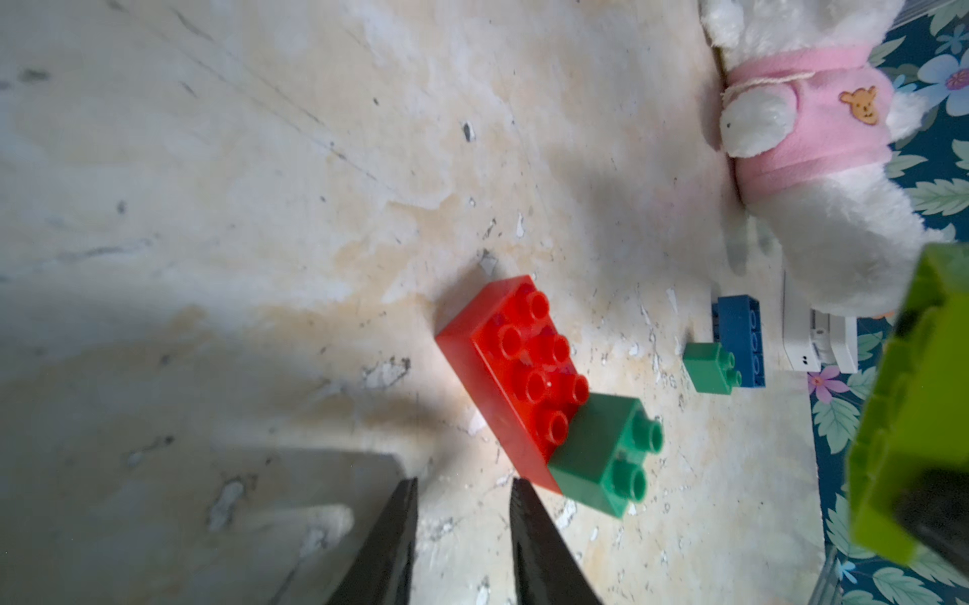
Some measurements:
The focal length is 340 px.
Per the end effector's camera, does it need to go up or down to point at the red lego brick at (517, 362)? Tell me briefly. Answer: Direction: up.
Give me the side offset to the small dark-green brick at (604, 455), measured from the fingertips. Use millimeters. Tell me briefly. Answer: Probably 38 millimeters to the right.
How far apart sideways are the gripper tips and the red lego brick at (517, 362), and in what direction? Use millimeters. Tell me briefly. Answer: Just about 14 millimeters to the right.
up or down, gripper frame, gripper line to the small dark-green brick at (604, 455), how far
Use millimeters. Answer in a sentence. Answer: I'd say 11 millimeters up.
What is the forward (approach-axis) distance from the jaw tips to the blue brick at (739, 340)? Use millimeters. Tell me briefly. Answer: The blue brick at (739, 340): 137 millimeters.
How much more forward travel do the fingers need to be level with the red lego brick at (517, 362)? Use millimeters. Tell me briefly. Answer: 19 millimeters ahead.
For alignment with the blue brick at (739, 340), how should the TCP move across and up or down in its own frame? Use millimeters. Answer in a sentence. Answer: Go 190 millimeters to the right and 39 millimeters down.
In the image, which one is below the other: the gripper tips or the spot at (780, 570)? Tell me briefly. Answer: In the image, the spot at (780, 570) is below the gripper tips.
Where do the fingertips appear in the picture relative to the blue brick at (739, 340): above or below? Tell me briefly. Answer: In the picture, the fingertips are below the blue brick at (739, 340).
